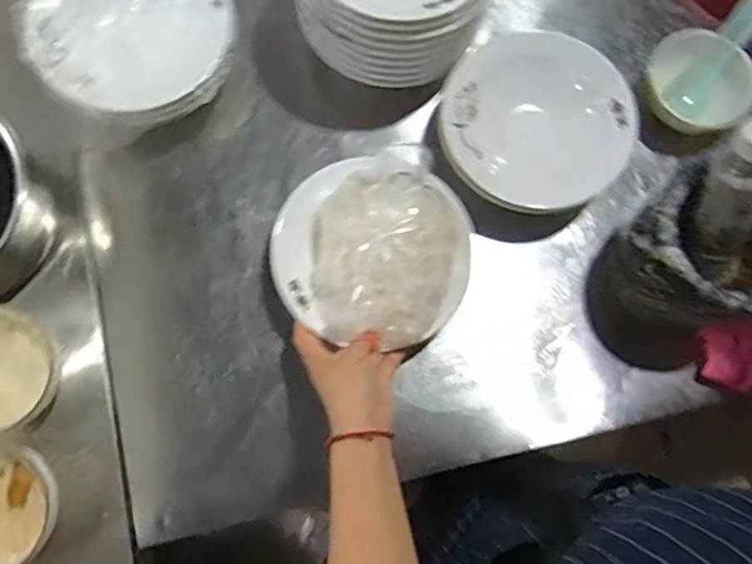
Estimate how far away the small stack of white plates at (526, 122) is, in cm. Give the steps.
Opposite edges: (438, 122), (638, 122)
Real size ~ 20.8 cm
Size in the image = 638 - 438 = 200 px
Focal length ~ 660 px
Depth = focal length * real size / size in the image = 660 * 20.8 / 200 = 68.6 cm
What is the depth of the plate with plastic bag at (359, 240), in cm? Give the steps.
Opposite edges: (269, 252), (471, 252)
Real size ~ 18.9 cm
Size in the image = 471 - 269 = 202 px
Depth = focal length * real size / size in the image = 660 * 18.9 / 202 = 61.8 cm
